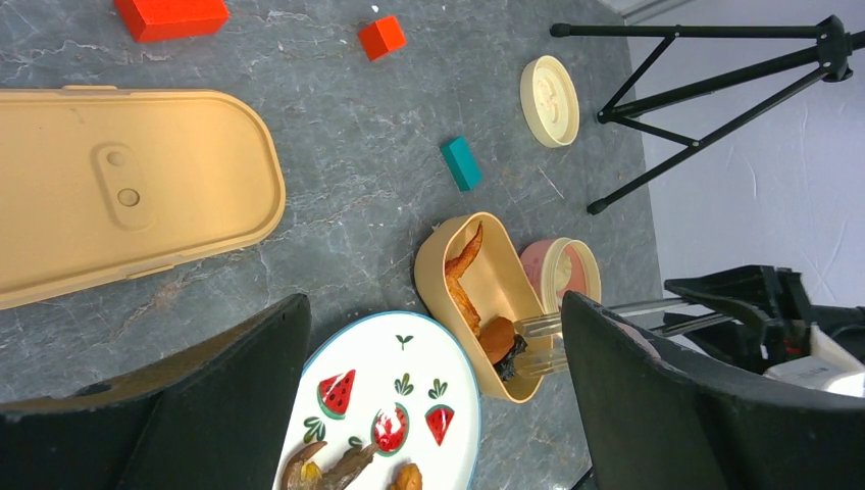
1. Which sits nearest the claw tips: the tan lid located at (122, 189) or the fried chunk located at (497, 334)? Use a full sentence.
The jaws are nearer to one of the tan lid located at (122, 189) and the fried chunk located at (497, 334), namely the tan lid.
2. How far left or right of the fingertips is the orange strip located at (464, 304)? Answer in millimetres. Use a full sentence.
The left/right displacement of the orange strip located at (464, 304) relative to the tool tip is 26 millimeters to the right.
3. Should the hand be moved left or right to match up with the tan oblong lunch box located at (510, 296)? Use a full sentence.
To grasp the tan oblong lunch box located at (510, 296), the jaws have to slide right.
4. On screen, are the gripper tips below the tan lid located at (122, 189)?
Yes.
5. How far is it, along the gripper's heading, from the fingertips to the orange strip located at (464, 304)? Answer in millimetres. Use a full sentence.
Along where the gripper points, the separation between its tips and the orange strip located at (464, 304) is 135 millimeters.
